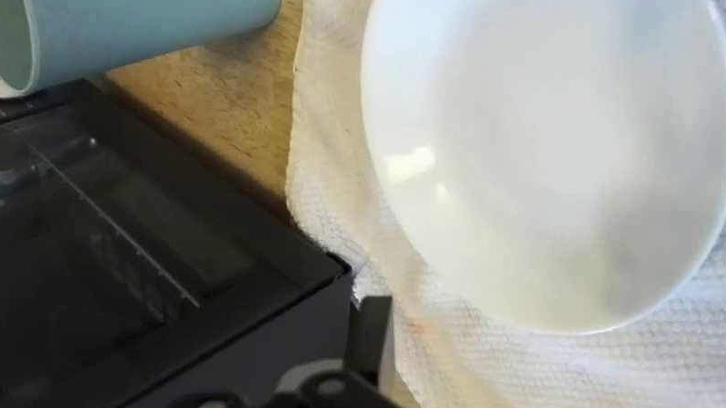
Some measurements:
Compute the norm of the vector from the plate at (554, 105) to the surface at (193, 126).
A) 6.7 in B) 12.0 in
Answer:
B
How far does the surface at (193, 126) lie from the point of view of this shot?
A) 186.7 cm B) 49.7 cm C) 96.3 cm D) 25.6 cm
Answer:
B
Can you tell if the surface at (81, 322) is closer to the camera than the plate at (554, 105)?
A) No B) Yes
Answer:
A
